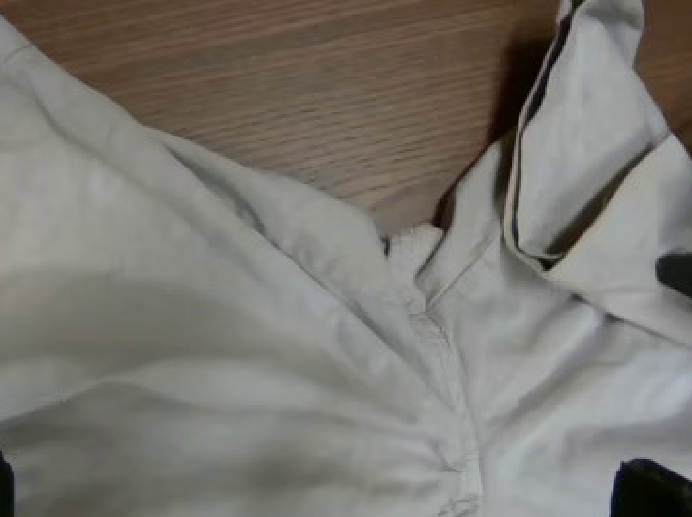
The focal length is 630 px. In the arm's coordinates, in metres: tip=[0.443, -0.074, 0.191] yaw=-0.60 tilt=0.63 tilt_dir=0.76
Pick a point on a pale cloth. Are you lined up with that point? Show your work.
Pale cloth: at (316, 413)
Spot straight below the gripper: (250, 404)
Gap right in the picture: about 0.030 m
Gap up in the picture: about -0.005 m
Picture right, in the arm's axes = (cos(yaw), sin(yaw)) = (cos(-0.60), sin(-0.60)) = (0.825, -0.565)
Picture up, in the arm's axes = (-sin(yaw), cos(yaw)) = (0.565, 0.825)
Move = gap right * picture right + gap up * picture up = 0.030 * (0.825, -0.565) + (-0.005) * (0.565, 0.825) = (0.022, -0.021) m
New position = tip + move = (0.443, -0.074) + (0.022, -0.021) = (0.465, -0.095) m
Length of the move = sqrt(0.022^2 + (-0.021)^2) = 0.030 m
Lined up (within 0.02 m)? 0.030 >= 0.02, so no
